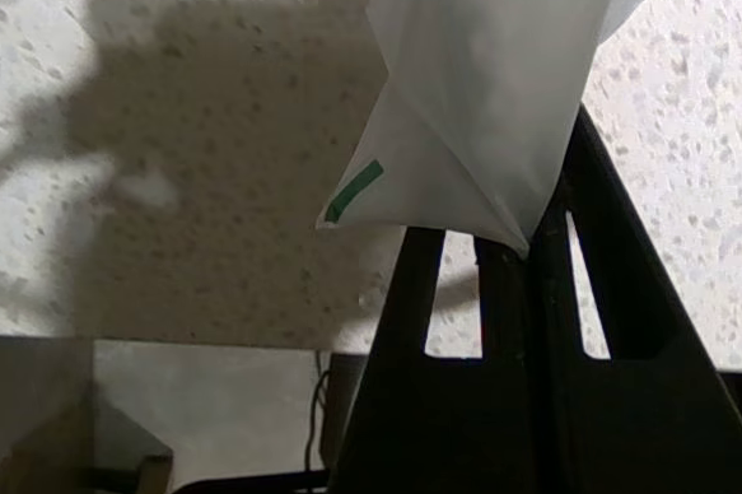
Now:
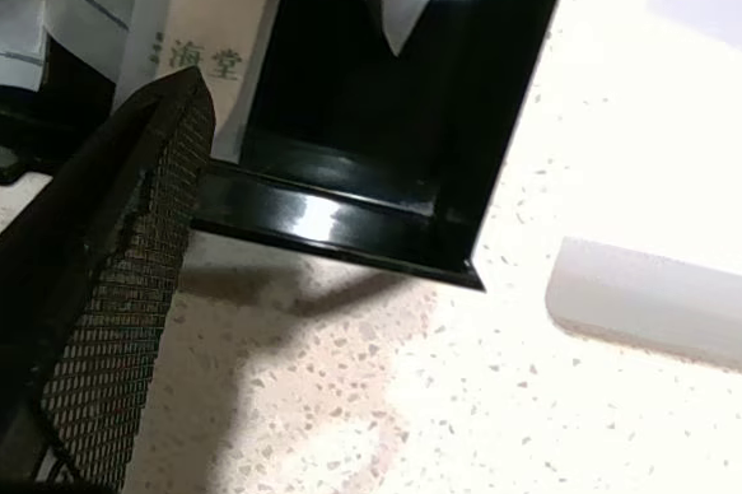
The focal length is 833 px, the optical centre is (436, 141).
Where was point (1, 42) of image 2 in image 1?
out of view
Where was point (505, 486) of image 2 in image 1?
hidden
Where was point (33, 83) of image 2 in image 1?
out of view
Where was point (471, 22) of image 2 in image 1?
out of view
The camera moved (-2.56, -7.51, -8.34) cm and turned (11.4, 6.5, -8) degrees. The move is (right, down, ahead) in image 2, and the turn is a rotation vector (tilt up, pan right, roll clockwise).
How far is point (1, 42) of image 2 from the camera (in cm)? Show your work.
Match in image 1: out of view, so can't triangulate
Estimated depth ≈ 23.4 cm
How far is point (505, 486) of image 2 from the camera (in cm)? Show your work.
Match in image 1: hidden, so can't triangulate
Estimated depth ≈ 31.1 cm
